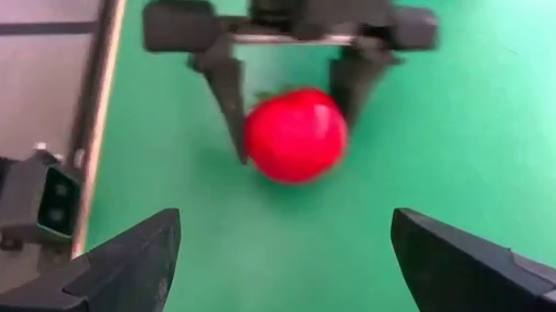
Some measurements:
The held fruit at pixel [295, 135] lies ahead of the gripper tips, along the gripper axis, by 11.6 centimetres.
